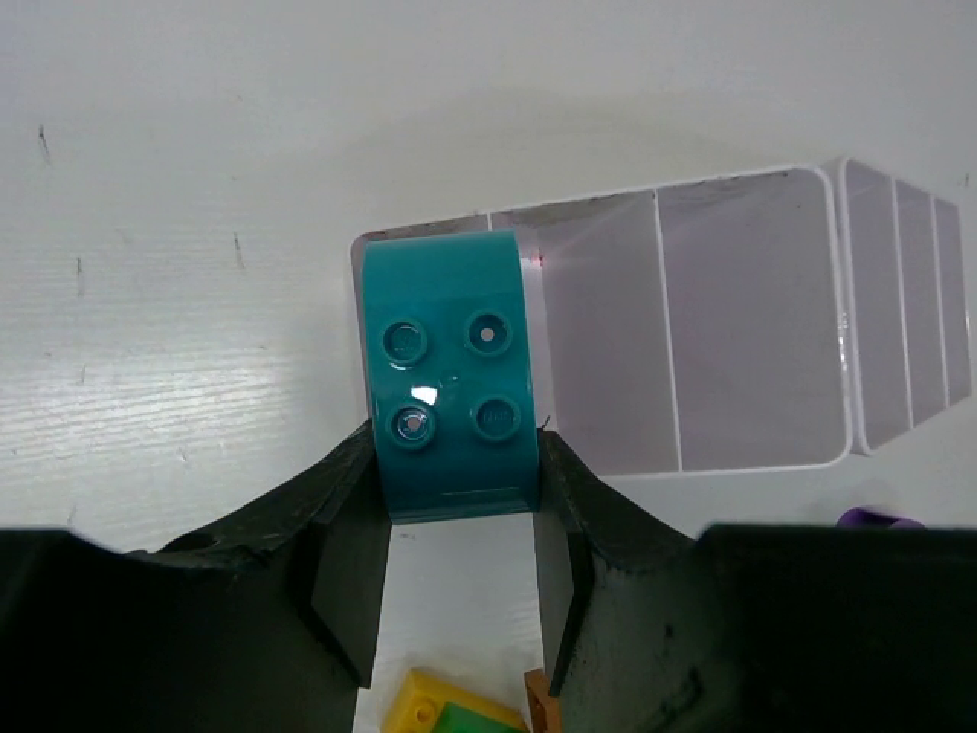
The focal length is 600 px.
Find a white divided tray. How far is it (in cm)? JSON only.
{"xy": [901, 232], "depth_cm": 22.5}
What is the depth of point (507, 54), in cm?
29.9
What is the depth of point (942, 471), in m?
0.373
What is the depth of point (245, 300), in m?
0.267
